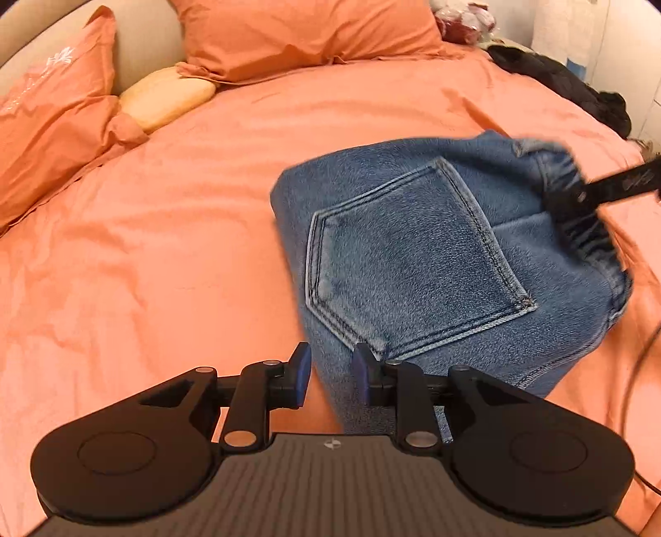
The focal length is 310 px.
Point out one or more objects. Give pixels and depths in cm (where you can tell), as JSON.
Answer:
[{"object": "pants", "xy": [434, 264]}, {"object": "back pocket", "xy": [413, 264]}, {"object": "orange bedsheet", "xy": [165, 247], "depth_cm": 30.2}, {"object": "pillows", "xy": [305, 37], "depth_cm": 52.2}]

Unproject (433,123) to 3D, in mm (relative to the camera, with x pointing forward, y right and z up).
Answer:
(401, 155, 229)

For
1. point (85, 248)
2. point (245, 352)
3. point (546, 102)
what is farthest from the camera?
point (546, 102)

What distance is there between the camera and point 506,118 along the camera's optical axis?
405 millimetres

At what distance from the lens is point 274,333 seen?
9.52 inches

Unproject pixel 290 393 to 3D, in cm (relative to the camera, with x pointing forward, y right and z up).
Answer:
(9.1, -1.3, -3.7)

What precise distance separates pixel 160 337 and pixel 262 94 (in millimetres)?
483

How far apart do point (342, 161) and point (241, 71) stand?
1.652 ft

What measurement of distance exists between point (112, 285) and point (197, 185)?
165 millimetres

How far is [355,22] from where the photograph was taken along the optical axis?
0.526m

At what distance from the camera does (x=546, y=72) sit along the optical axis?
0.543 meters

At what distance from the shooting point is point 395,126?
399 millimetres

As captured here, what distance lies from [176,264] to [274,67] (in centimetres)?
52.0

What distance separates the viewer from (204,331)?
0.801 ft

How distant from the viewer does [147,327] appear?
0.814 feet

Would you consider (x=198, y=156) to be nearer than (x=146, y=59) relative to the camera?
Yes

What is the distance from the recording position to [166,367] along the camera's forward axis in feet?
0.741

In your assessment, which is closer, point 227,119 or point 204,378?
point 204,378
